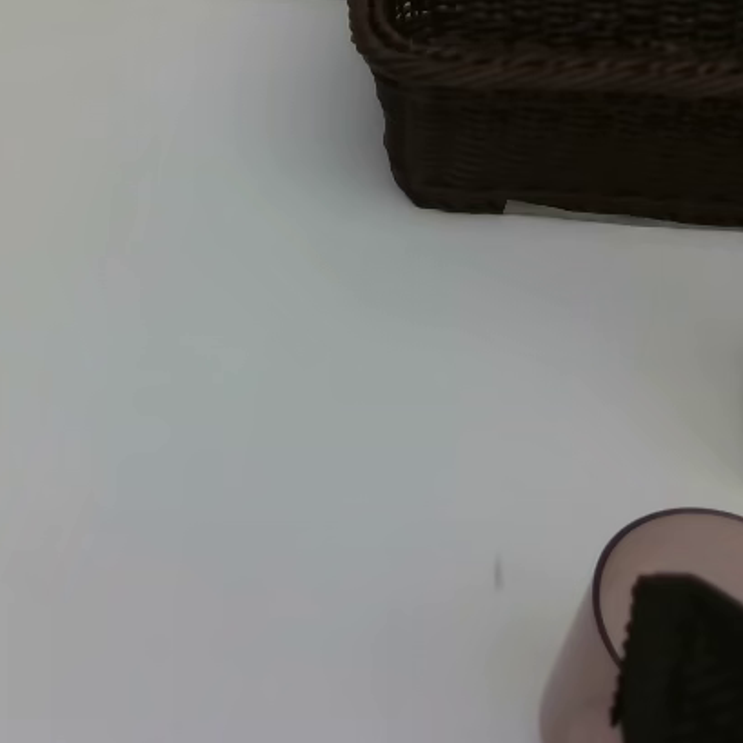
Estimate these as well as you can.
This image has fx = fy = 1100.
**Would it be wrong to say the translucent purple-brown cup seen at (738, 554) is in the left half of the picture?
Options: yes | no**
yes

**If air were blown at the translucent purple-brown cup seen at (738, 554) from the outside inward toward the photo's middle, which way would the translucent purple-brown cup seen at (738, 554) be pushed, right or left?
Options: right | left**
left

